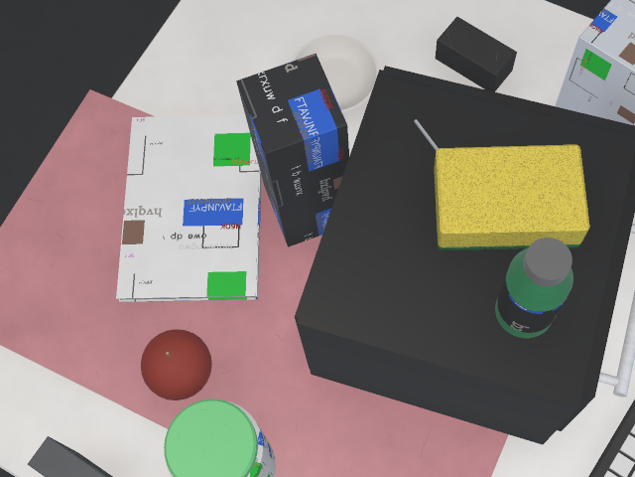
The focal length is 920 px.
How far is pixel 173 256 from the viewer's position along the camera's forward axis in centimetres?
91.0

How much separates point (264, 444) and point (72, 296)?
277 mm

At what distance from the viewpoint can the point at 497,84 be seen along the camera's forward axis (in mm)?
963

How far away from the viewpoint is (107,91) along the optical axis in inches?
75.02

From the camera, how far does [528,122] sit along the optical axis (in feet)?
2.530

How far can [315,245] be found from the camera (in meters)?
0.917

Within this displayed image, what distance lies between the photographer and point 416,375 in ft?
2.448

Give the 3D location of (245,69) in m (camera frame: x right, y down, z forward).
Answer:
(-0.078, -0.184, 1.004)

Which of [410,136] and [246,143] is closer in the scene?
[410,136]

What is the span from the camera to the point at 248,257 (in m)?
0.905

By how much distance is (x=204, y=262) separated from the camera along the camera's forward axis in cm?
90.6

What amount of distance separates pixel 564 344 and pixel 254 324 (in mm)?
313

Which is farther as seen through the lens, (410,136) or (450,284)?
(410,136)

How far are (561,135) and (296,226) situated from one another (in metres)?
0.260

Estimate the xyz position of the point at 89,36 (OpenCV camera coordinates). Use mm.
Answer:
(-484, -429, 1961)

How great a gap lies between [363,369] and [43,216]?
38.5cm

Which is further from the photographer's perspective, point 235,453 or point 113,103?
point 113,103
